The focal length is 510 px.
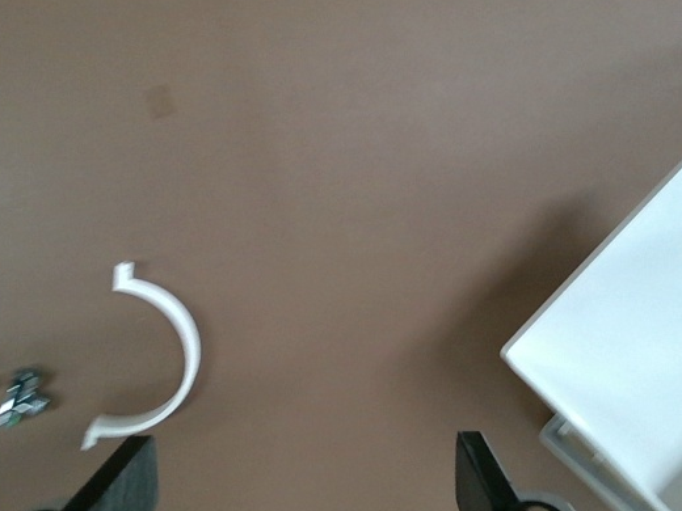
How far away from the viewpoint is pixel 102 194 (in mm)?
509

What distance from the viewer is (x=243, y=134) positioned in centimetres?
52.0

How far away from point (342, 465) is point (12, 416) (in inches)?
13.78

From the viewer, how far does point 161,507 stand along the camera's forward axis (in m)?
0.56

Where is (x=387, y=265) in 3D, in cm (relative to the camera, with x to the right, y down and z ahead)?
(5.1, 1.1, 55.9)

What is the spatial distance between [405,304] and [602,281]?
0.20m

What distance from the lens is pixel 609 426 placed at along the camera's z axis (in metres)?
0.46

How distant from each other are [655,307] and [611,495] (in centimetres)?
21.1

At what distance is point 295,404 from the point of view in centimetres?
56.3

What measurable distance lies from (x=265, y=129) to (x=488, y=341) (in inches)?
13.53

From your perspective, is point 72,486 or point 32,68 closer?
point 32,68

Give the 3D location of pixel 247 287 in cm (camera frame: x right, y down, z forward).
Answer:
(-9.9, 3.4, 54.0)

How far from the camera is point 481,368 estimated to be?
0.59 meters

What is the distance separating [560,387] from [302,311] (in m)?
0.26

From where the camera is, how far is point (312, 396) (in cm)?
56.5

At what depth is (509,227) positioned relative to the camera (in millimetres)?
573

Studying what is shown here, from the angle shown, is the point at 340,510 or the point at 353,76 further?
the point at 340,510

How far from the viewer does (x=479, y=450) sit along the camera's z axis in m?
0.14

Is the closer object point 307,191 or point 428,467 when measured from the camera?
point 307,191

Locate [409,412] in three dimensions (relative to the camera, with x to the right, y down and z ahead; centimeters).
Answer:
(7.9, 18.0, 58.4)

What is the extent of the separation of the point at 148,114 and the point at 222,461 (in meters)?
0.38
